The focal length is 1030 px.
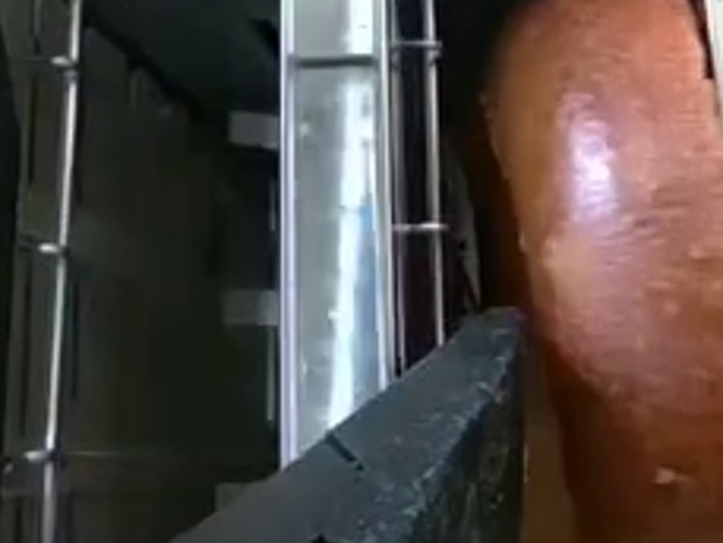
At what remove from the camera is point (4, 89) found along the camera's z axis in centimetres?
12.5

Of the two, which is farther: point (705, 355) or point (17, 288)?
point (17, 288)

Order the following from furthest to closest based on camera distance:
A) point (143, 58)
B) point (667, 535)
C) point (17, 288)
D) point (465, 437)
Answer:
point (143, 58), point (17, 288), point (667, 535), point (465, 437)

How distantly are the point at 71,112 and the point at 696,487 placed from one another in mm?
86

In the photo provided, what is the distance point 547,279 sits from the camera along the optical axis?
0.106 metres

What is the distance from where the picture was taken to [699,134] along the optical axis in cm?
10.2

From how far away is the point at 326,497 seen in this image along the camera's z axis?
0.070 meters

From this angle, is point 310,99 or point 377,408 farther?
point 310,99

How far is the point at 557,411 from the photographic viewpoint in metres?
0.105

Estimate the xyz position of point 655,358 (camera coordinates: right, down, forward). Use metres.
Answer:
(0.028, 0.009, 0.097)

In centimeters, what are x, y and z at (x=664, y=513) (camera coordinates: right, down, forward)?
(2.9, 2.3, 9.7)

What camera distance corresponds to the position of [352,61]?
0.109 m

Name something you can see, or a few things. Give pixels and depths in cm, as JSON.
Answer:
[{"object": "brown bagel", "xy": [623, 367], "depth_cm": 9.9}]

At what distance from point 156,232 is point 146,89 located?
0.020 metres

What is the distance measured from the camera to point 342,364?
0.103 m

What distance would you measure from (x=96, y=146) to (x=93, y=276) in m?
0.016

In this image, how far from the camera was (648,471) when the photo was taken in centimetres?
9.7

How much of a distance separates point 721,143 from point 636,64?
13 mm
